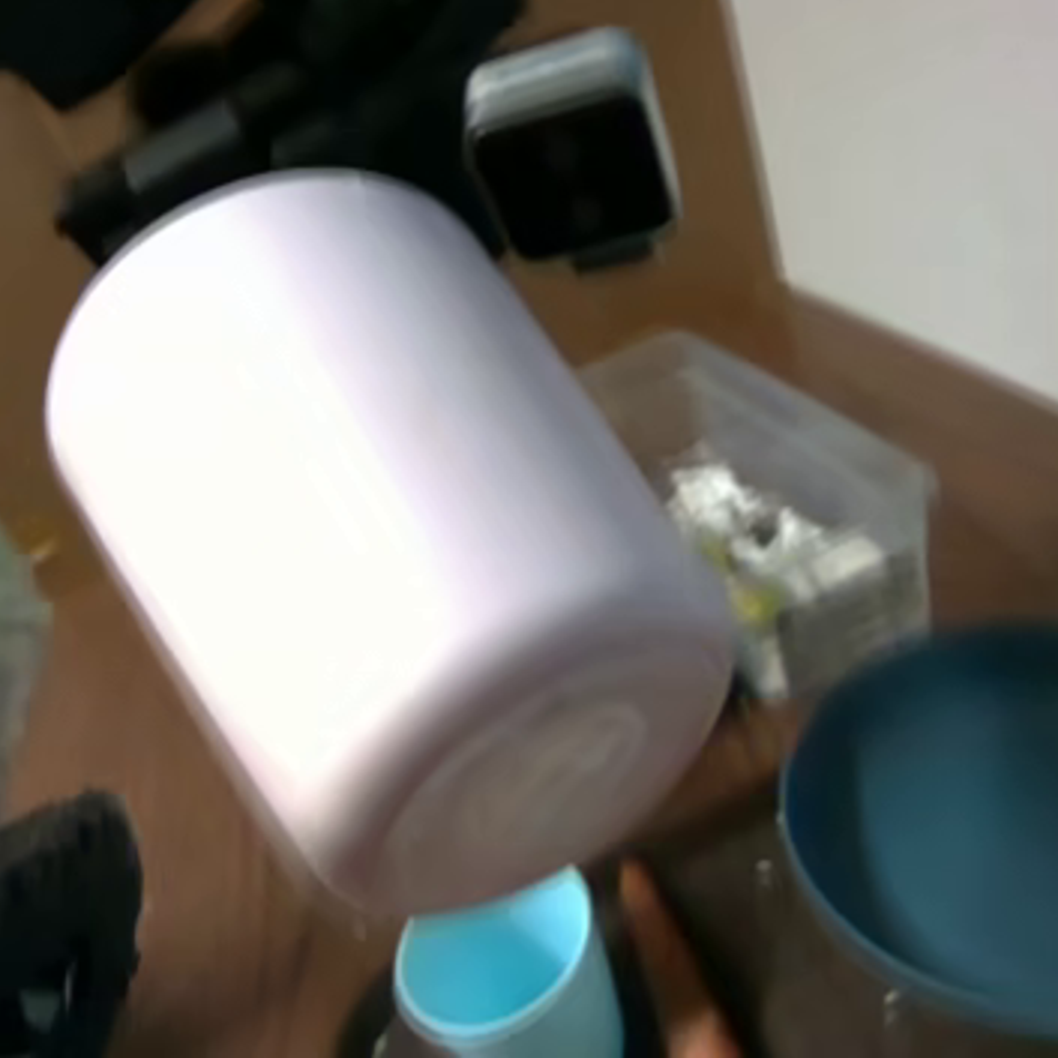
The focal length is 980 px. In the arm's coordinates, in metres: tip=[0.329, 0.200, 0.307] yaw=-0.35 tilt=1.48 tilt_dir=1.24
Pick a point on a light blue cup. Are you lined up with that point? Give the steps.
Light blue cup: at (502, 972)
Going straight down, the gripper lands: below the image
Gap right in the image ≈ -0.117 m
Gap up in the image ≈ 0.179 m
Image right, in the arm's axes = (cos(yaw), sin(yaw)) = (cos(-0.35), sin(-0.35)) = (0.939, -0.343)
Image up, in the arm's axes = (-sin(yaw), cos(yaw)) = (0.343, 0.939)
Move = gap right · image right + gap up · image up = -0.117 · (0.939, -0.343) + 0.179 · (0.343, 0.939) = (-0.048, 0.208) m
Goal = tip + move = (0.329, 0.200) + (-0.048, 0.208) = (0.281, 0.408) m
Distance to move = √((-0.048)² + 0.208²) = 0.213 m
Lined up (within 0.02 m)? 0.213 ≥ 0.02, so no
